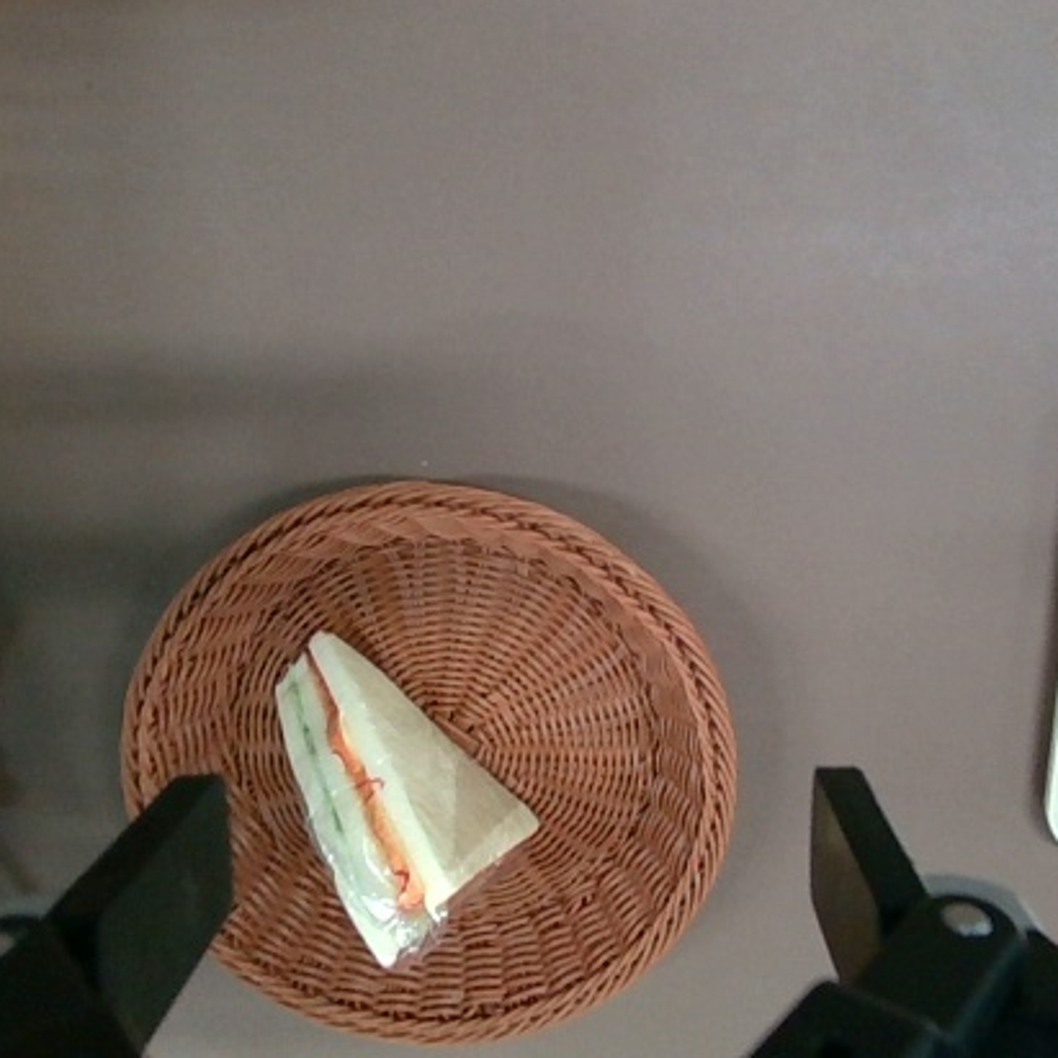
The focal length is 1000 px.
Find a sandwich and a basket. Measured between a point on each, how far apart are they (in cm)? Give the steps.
Sandwich: pixel (389, 796), depth ≈ 43.7 cm
Basket: pixel (595, 644), depth ≈ 51.4 cm
Offset across the image ≈ 10.1 cm
Depth offset = 51.4 - 43.7 = 7.7 cm
Total distance = √(offset across the image² + depth offset²) = √(10.1² + 7.7²) = 12.7 cm
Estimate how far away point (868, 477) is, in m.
0.513
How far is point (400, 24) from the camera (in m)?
0.468
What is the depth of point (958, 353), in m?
0.502
